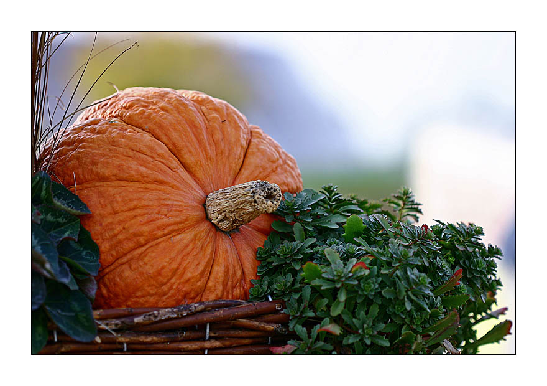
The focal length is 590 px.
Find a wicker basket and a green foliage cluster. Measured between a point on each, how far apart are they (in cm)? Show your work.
Wicker basket: pixel (183, 330), depth ≈ 56.7 cm
Green foliage cluster: pixel (378, 276), depth ≈ 55.3 cm
Gap in the image plane ≈ 19.2 cm
Depth gap = 56.7 − 55.3 = 1.4 cm
Straight-line distance = √(gap in the image plane² + depth gap²) = √(19.2² + 1.4²) = 19.3 cm
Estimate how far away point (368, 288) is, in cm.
53.7
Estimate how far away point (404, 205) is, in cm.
77.9
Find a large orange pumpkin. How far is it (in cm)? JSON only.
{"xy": [167, 193], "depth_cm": 62.6}
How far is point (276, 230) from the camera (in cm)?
66.9
